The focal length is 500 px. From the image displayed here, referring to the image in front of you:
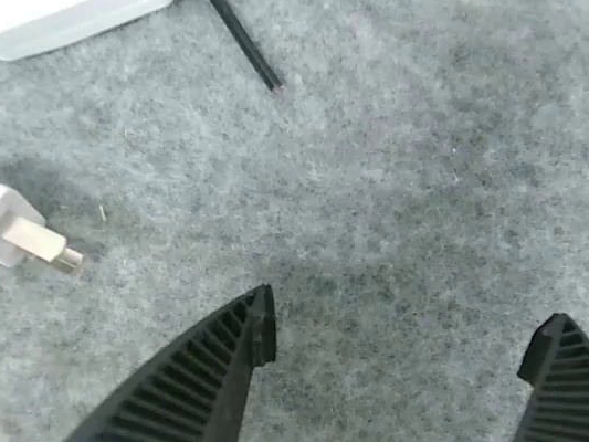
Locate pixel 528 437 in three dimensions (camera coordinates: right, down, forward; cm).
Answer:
(4.0, 3.7, 8.4)

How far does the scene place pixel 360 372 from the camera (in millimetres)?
138

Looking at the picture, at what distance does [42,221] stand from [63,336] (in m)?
0.030

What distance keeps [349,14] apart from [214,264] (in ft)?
0.267

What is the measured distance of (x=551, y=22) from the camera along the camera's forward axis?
15.1cm

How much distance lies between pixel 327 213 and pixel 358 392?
0.050m

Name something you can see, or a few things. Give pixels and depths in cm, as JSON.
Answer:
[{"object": "loose plug", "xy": [8, 229], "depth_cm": 11.6}]

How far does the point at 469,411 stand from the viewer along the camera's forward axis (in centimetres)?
14.0

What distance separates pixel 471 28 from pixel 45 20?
116mm

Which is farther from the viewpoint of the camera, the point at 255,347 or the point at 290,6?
the point at 290,6

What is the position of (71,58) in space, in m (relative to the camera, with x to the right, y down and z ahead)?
(-0.059, -0.043, 0.136)

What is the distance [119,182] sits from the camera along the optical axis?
0.443 ft

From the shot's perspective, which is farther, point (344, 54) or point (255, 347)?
point (344, 54)

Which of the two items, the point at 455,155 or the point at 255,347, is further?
the point at 455,155

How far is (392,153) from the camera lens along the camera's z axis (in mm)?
143

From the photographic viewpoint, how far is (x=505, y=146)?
0.147 meters

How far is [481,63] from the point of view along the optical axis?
148 mm

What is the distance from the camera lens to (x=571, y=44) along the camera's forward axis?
0.497 feet
